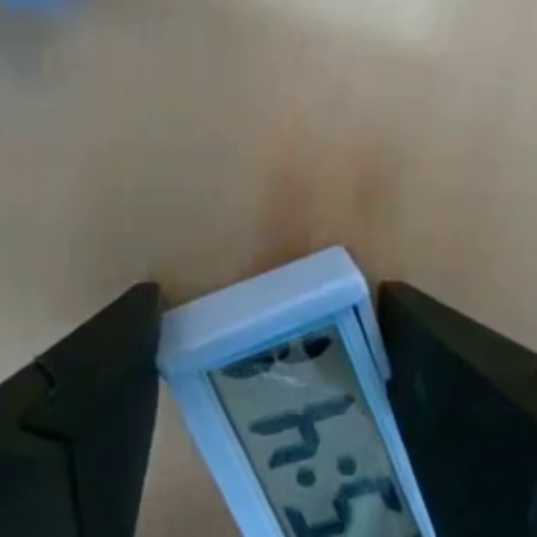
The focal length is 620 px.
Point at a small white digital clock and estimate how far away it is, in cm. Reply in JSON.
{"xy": [274, 369], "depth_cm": 9.4}
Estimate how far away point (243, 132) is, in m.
0.104
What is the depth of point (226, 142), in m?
0.104
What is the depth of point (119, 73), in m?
0.100
